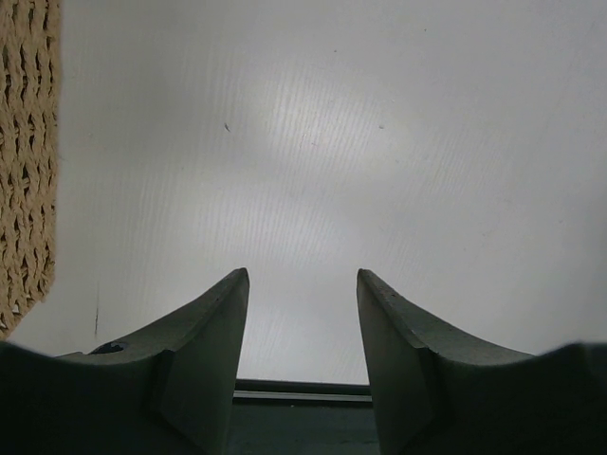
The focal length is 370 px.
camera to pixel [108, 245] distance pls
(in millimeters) 324 mm
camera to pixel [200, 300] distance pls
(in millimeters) 108 mm
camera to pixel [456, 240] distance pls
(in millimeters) 391 mm
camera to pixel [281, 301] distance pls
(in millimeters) 384 mm
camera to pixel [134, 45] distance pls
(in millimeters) 264 mm
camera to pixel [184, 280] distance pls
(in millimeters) 353 mm
